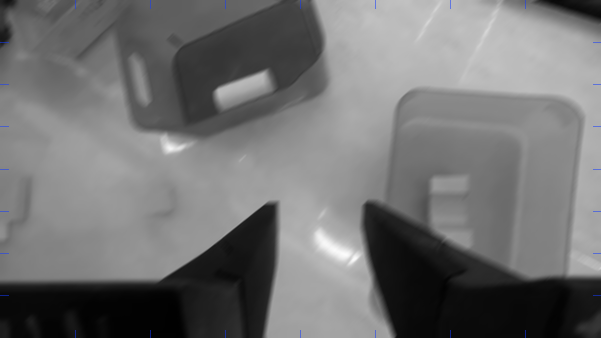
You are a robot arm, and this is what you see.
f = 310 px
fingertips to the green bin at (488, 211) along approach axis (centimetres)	15
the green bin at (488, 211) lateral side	right
